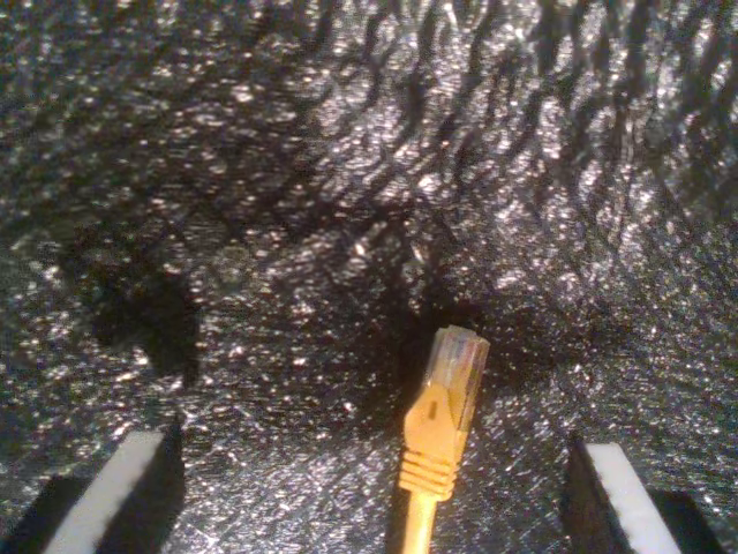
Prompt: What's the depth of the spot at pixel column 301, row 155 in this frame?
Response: around 0.146 m

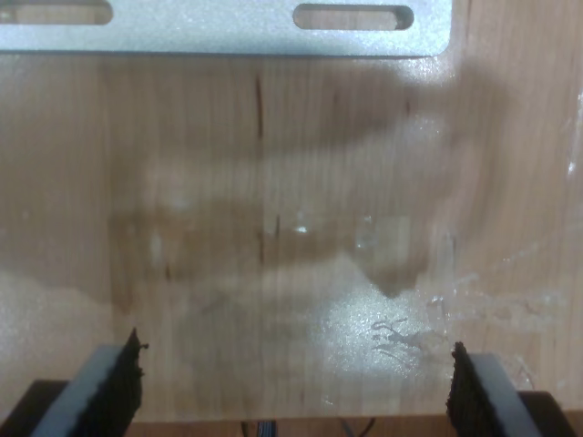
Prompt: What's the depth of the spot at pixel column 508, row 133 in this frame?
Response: around 0.156 m

